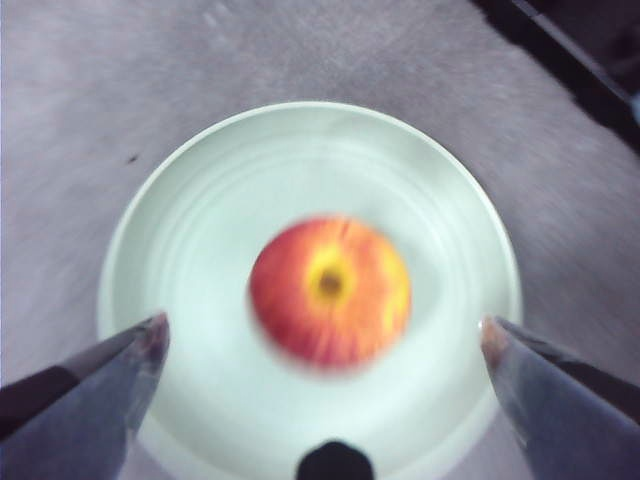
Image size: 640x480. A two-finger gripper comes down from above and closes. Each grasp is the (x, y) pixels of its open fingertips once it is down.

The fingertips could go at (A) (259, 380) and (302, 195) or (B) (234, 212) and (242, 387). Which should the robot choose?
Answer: A

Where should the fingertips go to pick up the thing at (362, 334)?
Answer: [[250, 353], [407, 238]]

